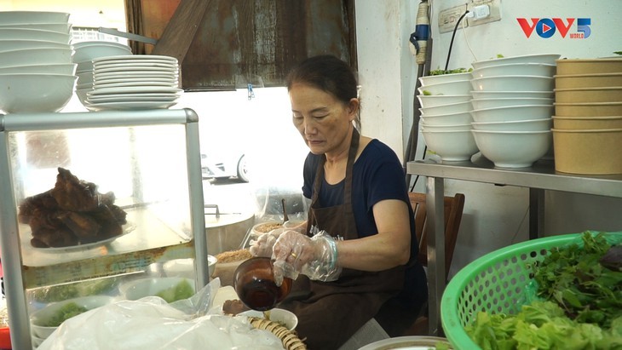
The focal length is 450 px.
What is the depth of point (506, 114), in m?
1.237
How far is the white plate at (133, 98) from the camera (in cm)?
131.9
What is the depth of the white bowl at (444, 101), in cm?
146.8
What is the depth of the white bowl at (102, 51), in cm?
151.1
